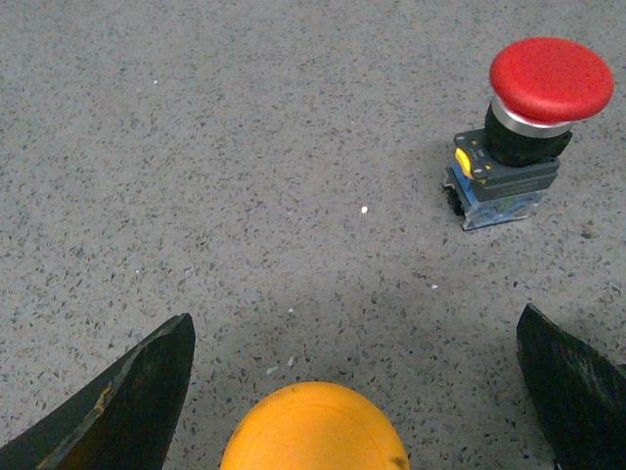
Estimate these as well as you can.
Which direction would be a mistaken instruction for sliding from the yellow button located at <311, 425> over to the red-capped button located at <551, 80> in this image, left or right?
left

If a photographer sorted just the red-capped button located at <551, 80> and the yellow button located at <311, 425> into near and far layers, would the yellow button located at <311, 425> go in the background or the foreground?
the foreground

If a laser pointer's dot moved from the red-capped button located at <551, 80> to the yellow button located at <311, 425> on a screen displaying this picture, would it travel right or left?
left

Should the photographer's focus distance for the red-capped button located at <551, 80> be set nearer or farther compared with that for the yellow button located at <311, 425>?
farther

